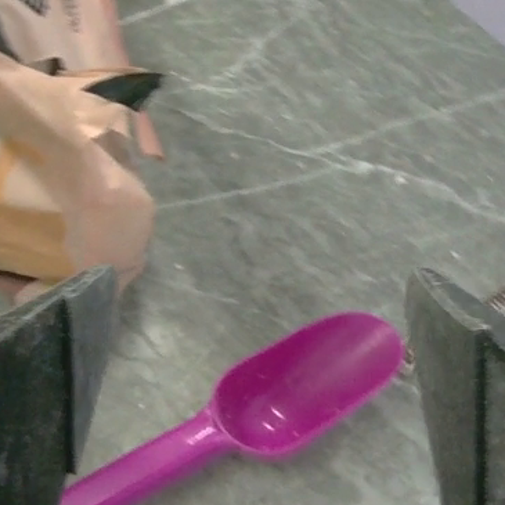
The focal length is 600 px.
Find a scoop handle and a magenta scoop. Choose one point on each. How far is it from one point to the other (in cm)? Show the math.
Scoop handle: at (107, 493), depth ≈ 29.7 cm
Magenta scoop: at (299, 386), depth ≈ 35.9 cm
Gap across the image ≈ 10.3 cm
Depth gap = 35.9 - 29.7 = 6.2 cm
Distance = √(gap across the image² + depth gap²) = √(10.3² + 6.2²) = 12.0 cm
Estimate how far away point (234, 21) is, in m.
0.56
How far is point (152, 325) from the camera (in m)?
0.38
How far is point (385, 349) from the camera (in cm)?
35.7
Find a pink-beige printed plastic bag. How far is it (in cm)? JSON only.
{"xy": [29, 127], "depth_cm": 23.9}
